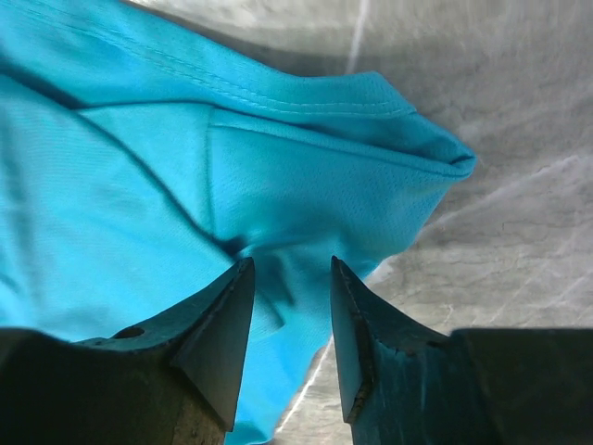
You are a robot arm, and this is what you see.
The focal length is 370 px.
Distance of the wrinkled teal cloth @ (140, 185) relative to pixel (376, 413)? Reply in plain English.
Best guess: 122 mm.
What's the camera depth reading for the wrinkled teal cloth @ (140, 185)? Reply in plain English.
The camera is 145 mm from the wrinkled teal cloth @ (140, 185).
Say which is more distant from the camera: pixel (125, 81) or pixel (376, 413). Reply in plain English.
Pixel (125, 81) is more distant.
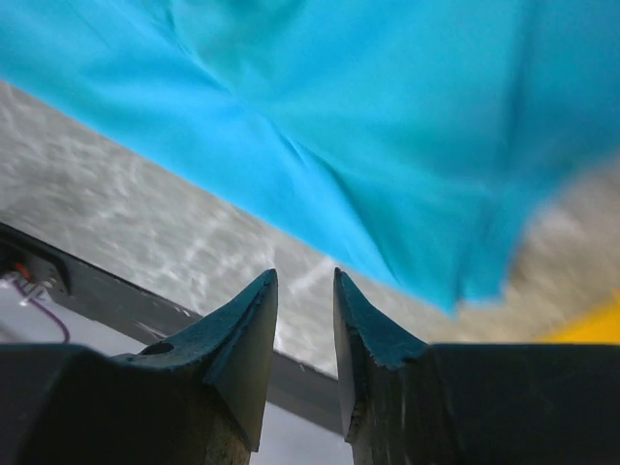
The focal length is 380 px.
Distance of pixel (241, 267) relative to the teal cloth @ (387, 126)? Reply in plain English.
Best guess: 178 mm.
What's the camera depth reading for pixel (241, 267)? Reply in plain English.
The camera is 307 mm from pixel (241, 267).
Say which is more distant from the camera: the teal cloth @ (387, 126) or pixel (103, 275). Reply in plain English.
Pixel (103, 275) is more distant.
